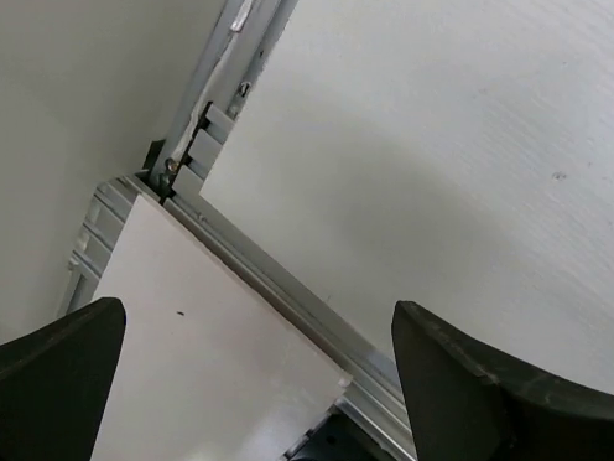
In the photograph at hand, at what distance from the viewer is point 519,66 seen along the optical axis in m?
0.224

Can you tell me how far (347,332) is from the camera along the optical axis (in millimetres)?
301

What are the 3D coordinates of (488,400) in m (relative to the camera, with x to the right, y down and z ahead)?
(0.031, 0.029, 0.084)

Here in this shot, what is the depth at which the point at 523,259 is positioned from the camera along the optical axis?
0.243 m

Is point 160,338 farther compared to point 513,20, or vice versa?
point 160,338

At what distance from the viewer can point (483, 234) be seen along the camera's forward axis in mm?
249

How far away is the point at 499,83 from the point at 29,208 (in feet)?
0.922

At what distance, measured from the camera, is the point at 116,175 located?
0.351 m

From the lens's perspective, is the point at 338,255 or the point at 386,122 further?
the point at 338,255

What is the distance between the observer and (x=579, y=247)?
9.13 inches

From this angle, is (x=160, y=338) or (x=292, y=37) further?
(x=160, y=338)

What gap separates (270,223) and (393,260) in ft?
0.256

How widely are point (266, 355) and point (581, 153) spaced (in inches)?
8.29

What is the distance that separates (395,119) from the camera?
9.95 inches

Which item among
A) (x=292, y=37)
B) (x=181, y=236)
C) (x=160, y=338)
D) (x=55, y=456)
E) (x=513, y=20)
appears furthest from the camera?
(x=160, y=338)

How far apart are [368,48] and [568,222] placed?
12.6cm

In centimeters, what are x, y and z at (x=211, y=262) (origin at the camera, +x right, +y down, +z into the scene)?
(-6.4, 2.1, 32.0)

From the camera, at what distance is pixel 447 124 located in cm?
24.3

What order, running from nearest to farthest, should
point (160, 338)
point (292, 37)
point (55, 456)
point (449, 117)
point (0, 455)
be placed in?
point (0, 455) < point (55, 456) < point (449, 117) < point (292, 37) < point (160, 338)

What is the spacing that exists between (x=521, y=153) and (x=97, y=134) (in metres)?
0.246

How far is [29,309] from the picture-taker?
37.4 cm

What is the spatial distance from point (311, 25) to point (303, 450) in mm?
265

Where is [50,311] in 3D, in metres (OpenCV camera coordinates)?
(-0.222, 0.070, 0.401)
